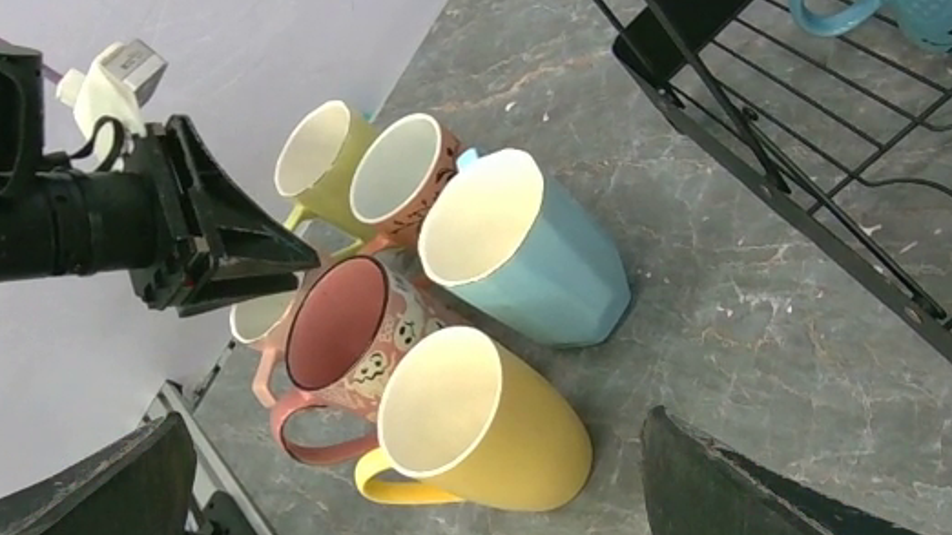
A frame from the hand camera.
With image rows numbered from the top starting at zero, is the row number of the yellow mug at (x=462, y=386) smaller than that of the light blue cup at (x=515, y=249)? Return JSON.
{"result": "no"}

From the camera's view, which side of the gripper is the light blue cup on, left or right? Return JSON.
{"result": "right"}

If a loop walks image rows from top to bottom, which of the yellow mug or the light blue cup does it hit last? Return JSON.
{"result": "the yellow mug"}

